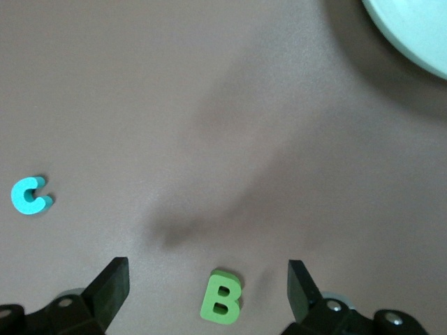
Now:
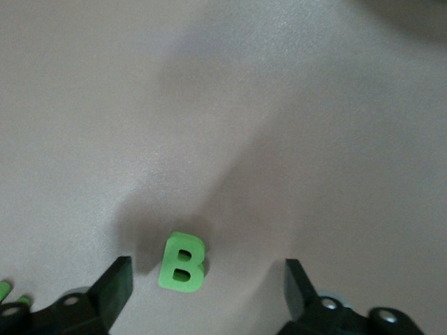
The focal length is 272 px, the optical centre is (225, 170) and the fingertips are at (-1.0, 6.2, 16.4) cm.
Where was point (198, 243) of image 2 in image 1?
[235, 281]
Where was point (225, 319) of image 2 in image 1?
out of view
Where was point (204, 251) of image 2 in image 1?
[240, 288]
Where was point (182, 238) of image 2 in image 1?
[222, 276]
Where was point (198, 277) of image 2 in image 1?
[235, 311]
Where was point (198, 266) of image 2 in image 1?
[235, 301]
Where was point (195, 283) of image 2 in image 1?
[232, 316]
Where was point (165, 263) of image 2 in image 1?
[206, 297]
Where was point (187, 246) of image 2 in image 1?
[226, 283]
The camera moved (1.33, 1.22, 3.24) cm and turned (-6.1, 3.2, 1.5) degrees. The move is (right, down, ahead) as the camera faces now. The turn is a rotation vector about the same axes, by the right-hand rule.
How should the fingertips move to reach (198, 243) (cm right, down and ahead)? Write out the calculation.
In image 1: (235, 281)
Lens distortion: small
With the camera's turn undone = (235, 281) rotated by (6.1, -3.2, -1.5) degrees = (222, 248)
Parallax in x = 222 − 198 = 24 px
Pixels from centre = 222 − 225 = -3 px
Depth = (focal length × move right − pixels from centre × move ahead) ÷ parallax = (272 × 1.33 − (-3) × 3.24) ÷ 24 = (361.76 − (-9.72)) ÷ 24 = 371.48 ÷ 24 = 15.5 cm
Right of the camera = (x − centre x) × depth ÷ focal length = (198 − 225) × 15.5 ÷ 272 = -1.5 cm
Down from the camera = (y − centre y) × depth ÷ focal length = (243 − 170) × 15.5 ÷ 272 = 4.2 cm
From the fingertips = (right, down, depth) − fingertips = (-1.5, 4.2, 15.5) − (-1.0, 6.2, 16.4) = (-0.5, -2.0, -0.9) cm
Would closing now pinch that exact spot? no
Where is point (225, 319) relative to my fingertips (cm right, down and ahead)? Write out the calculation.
In image 1: out of view, so can't triangulate
Depth by eye ≈ 16.2 cm
Right of the camera = (x − centre x) × depth ÷ focal length = (225 − 225) × 16.2 ÷ 272 = 0.0 cm
Down from the camera = (y − centre y) × depth ÷ focal length = (319 − 170) × 16.2 ÷ 272 = 8.9 cm
From the fingertips = (right, down, depth) − fingertips = (0.0, 8.9, 16.2) − (-1.0, 6.2, 16.4) = (1.0, 2.7, -0.2) cm
Would closing now pinch that exact spot? no
